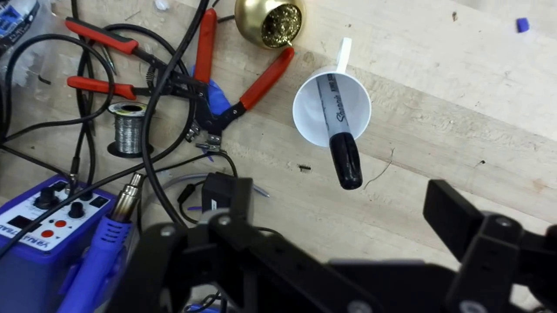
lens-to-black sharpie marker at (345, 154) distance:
276 mm
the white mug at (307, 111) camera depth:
369 mm
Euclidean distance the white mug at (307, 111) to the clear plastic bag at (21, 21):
351 mm
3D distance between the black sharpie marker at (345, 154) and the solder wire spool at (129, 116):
250 mm
